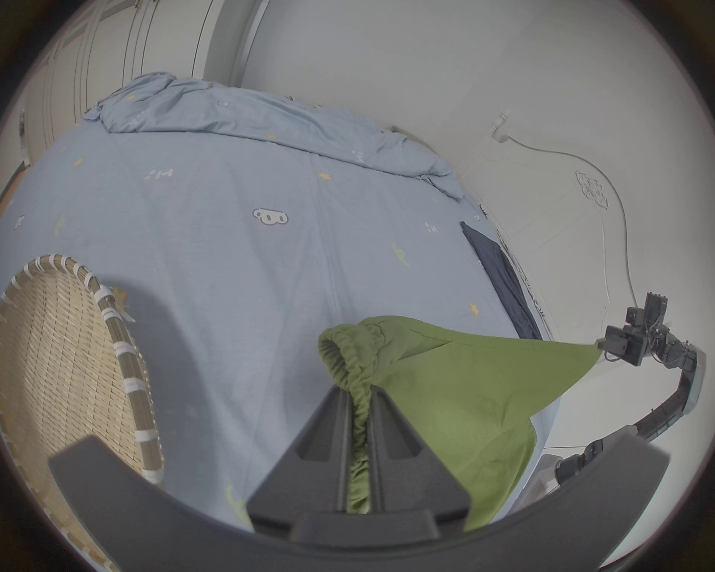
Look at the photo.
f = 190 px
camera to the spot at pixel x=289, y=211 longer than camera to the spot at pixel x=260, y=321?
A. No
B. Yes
B. Yes

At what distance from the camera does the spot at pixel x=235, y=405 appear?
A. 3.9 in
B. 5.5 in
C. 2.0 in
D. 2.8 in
B. 5.5 in

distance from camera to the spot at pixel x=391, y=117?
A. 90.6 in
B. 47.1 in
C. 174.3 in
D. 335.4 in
B. 47.1 in

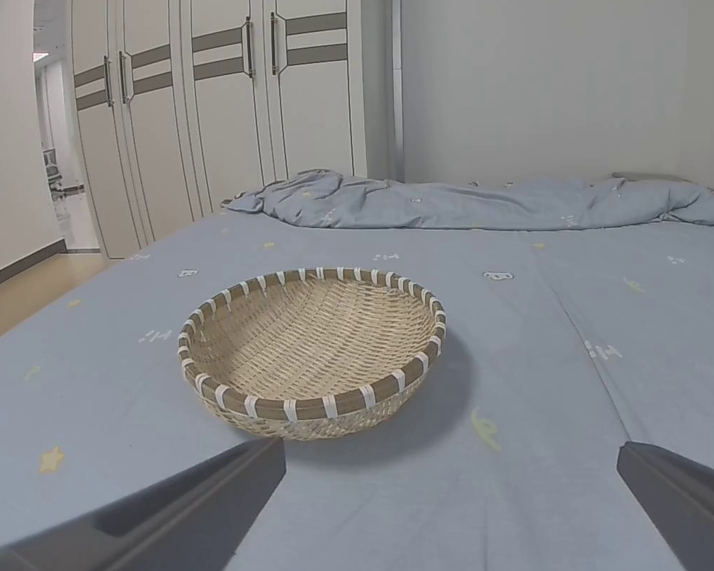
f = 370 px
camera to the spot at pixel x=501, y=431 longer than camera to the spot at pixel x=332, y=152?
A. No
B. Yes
A. No

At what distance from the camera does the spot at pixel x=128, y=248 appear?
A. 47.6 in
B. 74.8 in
B. 74.8 in

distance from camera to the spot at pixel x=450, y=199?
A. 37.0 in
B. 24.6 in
A. 37.0 in

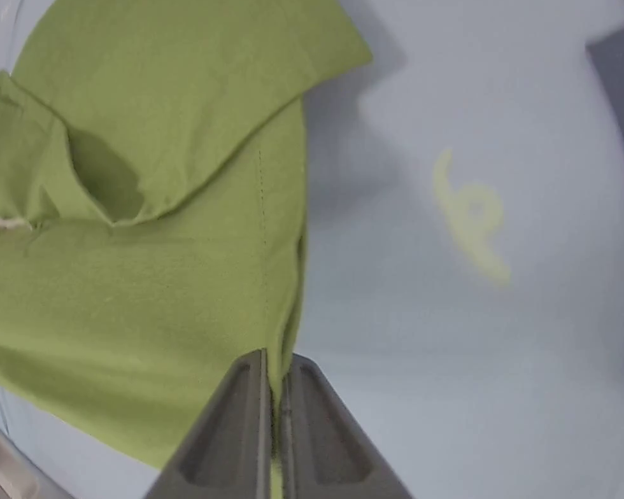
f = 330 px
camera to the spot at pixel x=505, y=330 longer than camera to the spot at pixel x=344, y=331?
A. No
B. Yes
A. No

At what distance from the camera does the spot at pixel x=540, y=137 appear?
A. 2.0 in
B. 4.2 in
B. 4.2 in

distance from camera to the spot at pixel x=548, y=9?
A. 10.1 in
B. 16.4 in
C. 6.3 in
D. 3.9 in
D. 3.9 in

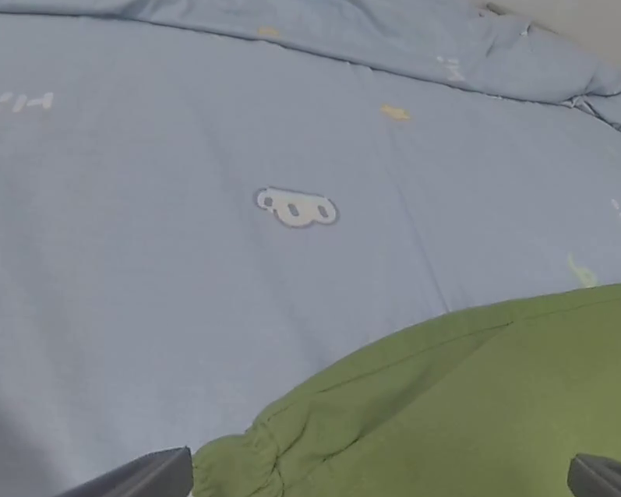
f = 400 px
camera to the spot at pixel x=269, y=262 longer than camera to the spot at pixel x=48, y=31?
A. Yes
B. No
B. No

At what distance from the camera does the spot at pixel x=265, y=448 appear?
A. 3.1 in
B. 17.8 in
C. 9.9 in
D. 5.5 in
D. 5.5 in

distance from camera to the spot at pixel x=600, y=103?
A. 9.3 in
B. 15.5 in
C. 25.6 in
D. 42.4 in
C. 25.6 in

